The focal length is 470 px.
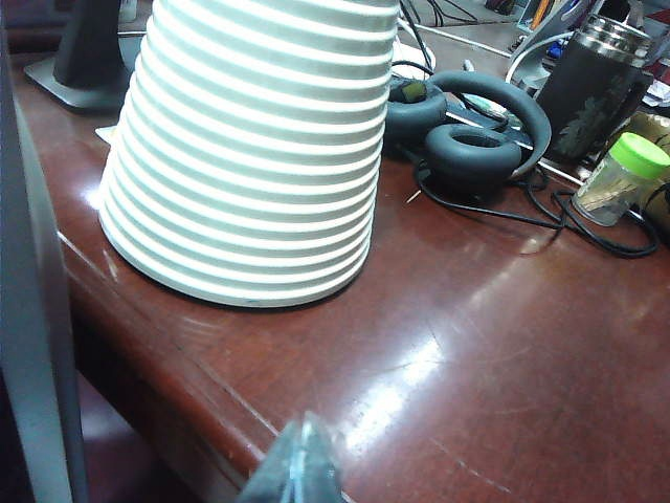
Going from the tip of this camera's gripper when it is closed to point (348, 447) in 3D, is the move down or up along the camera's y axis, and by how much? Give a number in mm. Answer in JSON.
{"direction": "down", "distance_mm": 49}

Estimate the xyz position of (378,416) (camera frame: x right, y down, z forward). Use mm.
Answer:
(17, 79, 229)

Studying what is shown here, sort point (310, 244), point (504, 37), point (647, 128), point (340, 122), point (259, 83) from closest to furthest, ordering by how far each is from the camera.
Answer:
point (259, 83)
point (340, 122)
point (310, 244)
point (647, 128)
point (504, 37)

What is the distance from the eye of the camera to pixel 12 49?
1.319 feet

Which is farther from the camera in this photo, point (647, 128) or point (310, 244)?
point (647, 128)

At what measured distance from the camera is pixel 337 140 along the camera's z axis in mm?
229

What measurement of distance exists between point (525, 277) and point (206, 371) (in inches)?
9.73

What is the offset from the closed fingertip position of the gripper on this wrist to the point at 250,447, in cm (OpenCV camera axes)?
(-2.9, 4.3, 10.3)

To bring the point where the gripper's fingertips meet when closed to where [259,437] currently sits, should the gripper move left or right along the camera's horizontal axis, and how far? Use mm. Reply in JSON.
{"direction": "left", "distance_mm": 27}

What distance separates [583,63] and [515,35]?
0.855m

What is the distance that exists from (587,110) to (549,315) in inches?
11.54

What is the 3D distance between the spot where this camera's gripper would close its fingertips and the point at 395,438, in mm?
140

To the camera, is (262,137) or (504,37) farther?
(504,37)

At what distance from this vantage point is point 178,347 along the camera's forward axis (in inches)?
8.85

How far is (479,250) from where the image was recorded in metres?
0.370

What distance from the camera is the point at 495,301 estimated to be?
32.5 cm

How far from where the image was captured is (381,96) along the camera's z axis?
24.2cm

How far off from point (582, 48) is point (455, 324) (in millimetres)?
371

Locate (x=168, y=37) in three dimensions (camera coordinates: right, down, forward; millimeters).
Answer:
(-75, -92, 205)

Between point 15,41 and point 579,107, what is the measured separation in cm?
54.6

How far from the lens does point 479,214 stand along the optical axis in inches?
16.41

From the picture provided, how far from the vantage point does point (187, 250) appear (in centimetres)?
23.3

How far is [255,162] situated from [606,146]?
19.43 inches

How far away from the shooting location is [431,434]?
9.05 inches

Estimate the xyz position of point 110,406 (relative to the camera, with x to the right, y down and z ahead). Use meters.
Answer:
(-0.118, 0.078, 0.242)

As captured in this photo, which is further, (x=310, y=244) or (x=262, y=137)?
(x=310, y=244)

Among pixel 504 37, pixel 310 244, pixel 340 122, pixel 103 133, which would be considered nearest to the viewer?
pixel 340 122
